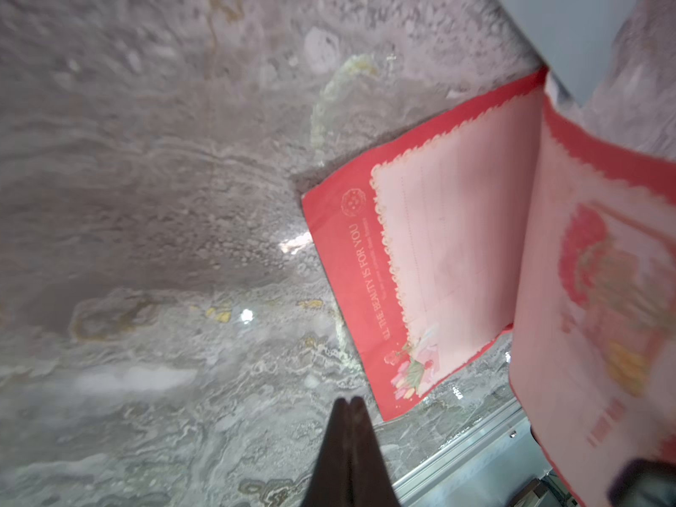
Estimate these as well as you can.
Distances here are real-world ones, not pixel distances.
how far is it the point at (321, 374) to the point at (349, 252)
6.4 cm
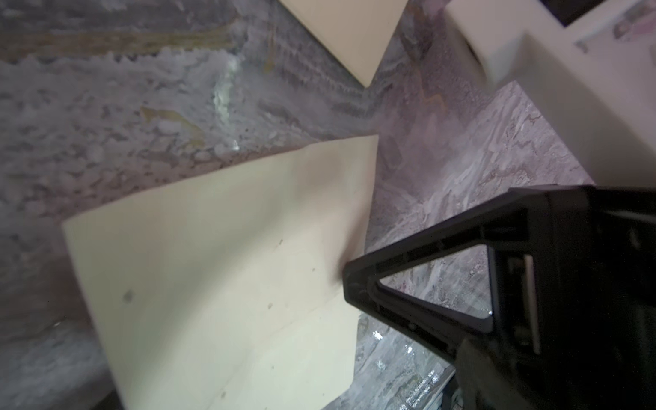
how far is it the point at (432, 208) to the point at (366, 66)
9.9 cm
